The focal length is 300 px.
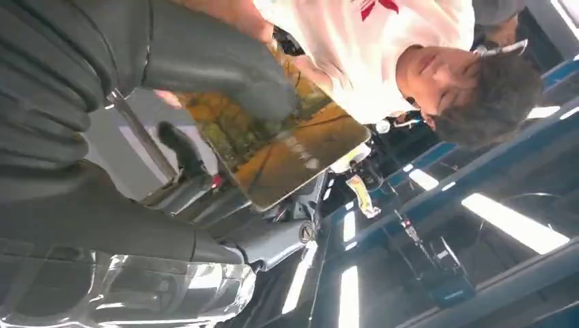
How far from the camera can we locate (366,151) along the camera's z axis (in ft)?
6.101

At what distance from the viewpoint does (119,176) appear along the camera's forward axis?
1.237 meters

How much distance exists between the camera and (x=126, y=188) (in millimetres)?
1238
